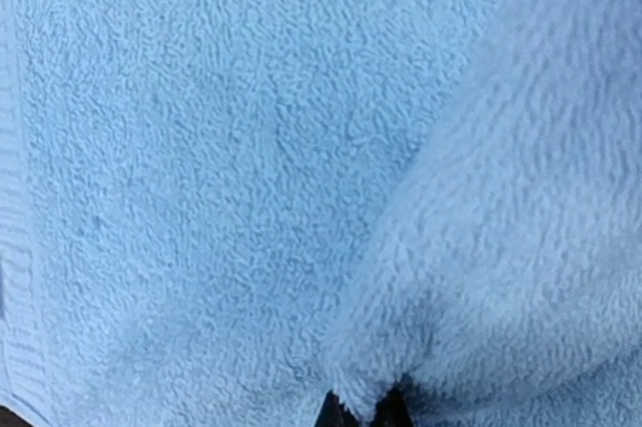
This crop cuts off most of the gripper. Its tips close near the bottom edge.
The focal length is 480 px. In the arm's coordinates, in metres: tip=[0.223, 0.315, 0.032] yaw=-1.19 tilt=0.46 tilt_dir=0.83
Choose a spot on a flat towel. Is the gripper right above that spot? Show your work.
Flat towel: at (178, 127)
Going straight down, the gripper lands at: (365, 409)
Error right in the image ~ -0.045 m
Error up in the image ~ 0.061 m
Image right, in the arm's axes = (cos(yaw), sin(yaw)) = (cos(-1.19), sin(-1.19)) = (0.372, -0.928)
Image up, in the arm's axes = (-sin(yaw), cos(yaw)) = (0.928, 0.372)
Move = error right * image right + error up * image up = -0.045 * (0.372, -0.928) + 0.061 * (0.928, 0.372) = (0.040, 0.064) m
Goal = tip + move = (0.223, 0.315) + (0.040, 0.064) = (0.263, 0.379) m
Distance to move = sqrt(0.040**2 + 0.064**2) = 0.075 m
Lined up (within 0.02 m)? 0.075 >= 0.02, so no
